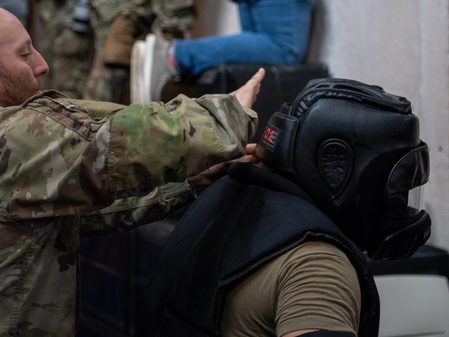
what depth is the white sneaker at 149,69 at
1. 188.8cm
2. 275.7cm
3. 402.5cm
2
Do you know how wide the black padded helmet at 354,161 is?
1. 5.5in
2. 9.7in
2
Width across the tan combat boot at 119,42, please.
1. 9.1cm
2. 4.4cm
1
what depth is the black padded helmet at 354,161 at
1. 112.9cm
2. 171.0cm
2
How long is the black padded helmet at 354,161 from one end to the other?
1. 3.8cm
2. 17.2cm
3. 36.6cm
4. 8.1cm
3
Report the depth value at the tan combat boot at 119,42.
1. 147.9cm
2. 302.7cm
2
